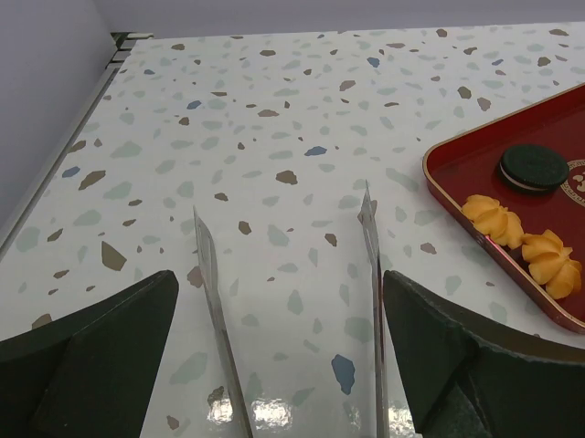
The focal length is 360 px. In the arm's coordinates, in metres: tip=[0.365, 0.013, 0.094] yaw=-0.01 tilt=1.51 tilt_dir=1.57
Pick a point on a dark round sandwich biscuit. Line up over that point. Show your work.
Dark round sandwich biscuit: at (533, 167)
Where the gripper would land: (296, 348)
Error right in the image ≈ 0.181 m
Error up in the image ≈ 0.123 m
Image right, in the arm's axes = (cos(yaw), sin(yaw)) = (cos(-0.01), sin(-0.01)) = (1.000, -0.010)
Image up, in the arm's axes = (-sin(yaw), cos(yaw)) = (0.010, 1.000)
Move = error right × image right + error up × image up = 0.181 × (1.000, -0.010) + 0.123 × (0.010, 1.000) = (0.182, 0.121) m
Goal = tip + move = (0.365, 0.013) + (0.182, 0.121) = (0.547, 0.134) m
Distance to move = √(0.182² + 0.121²) = 0.219 m
Lined up already (within 0.02 m)? 0.219 ≥ 0.02, so no
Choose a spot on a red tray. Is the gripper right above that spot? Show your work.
Red tray: at (448, 196)
Where the gripper would land: (296, 348)
Error right in the image ≈ 0.109 m
Error up in the image ≈ 0.094 m
Image right, in the arm's axes = (cos(yaw), sin(yaw)) = (cos(-0.01), sin(-0.01)) = (1.000, -0.010)
Image up, in the arm's axes = (-sin(yaw), cos(yaw)) = (0.010, 1.000)
Move = error right × image right + error up × image up = 0.109 × (1.000, -0.010) + 0.094 × (0.010, 1.000) = (0.110, 0.093) m
Goal = tip + move = (0.365, 0.013) + (0.110, 0.093) = (0.475, 0.106) m
Distance to move = √(0.110² + 0.093²) = 0.144 m
Lined up (within 0.02 m)? 0.144 ≥ 0.02, so no
